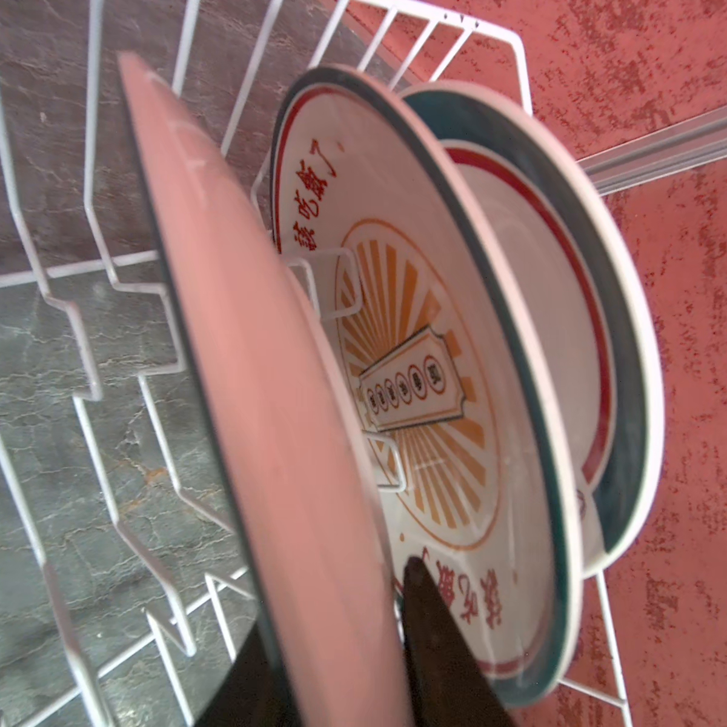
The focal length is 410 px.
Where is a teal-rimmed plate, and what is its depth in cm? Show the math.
Pixel: (625, 352)
Edge pixels: (480, 86), (647, 515)
Size in the image = √((647 - 480)² + (515 - 86)²) = 460 px
Actual size ≈ 12.4 cm
Distance = focal length × actual size / size in the image = 410 × 12.4 / 460 = 11.1 cm
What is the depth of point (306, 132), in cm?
13.8
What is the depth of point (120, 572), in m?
0.187
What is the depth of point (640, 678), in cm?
38.2
